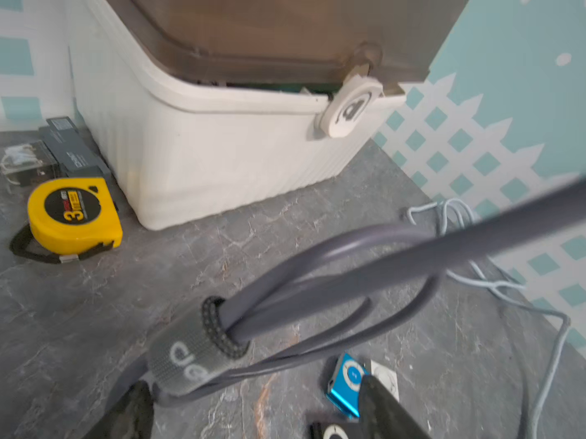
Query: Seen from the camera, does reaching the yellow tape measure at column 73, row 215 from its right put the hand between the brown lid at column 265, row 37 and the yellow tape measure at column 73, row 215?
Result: Yes
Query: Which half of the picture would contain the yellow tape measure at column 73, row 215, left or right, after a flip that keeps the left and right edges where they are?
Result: Left
